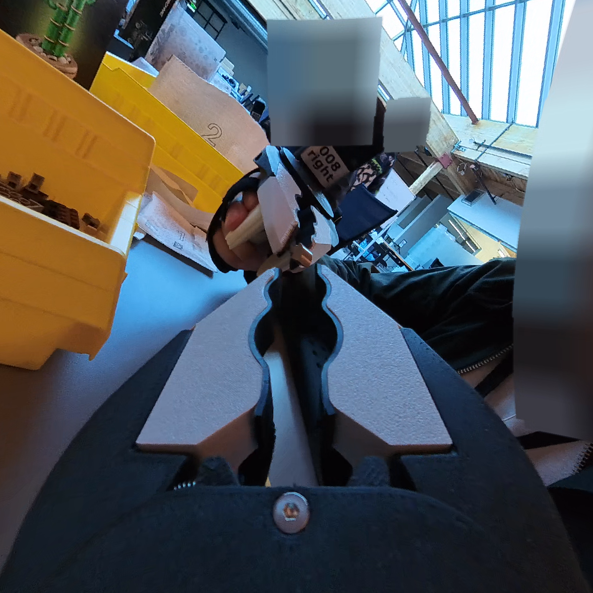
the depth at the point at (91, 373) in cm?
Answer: 19.8 cm.
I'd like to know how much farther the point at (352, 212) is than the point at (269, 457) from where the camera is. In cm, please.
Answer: 121.5 cm.
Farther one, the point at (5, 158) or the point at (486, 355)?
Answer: The point at (486, 355).
